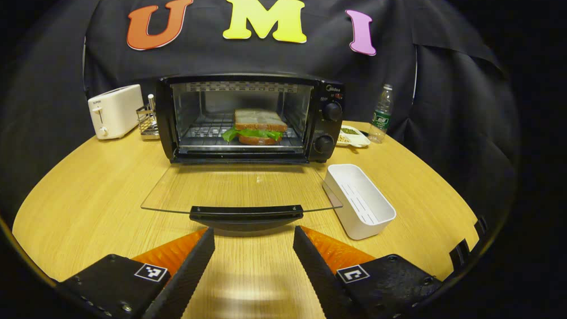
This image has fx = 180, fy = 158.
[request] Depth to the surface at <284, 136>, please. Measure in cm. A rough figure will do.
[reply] ~35cm
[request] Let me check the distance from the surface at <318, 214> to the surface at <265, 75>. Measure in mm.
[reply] ~244mm
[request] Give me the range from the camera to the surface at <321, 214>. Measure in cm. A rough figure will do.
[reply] ~25cm
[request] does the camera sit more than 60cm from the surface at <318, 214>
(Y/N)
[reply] N
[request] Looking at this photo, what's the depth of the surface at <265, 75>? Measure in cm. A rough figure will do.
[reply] ~24cm
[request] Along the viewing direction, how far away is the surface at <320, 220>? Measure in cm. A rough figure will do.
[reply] ~24cm
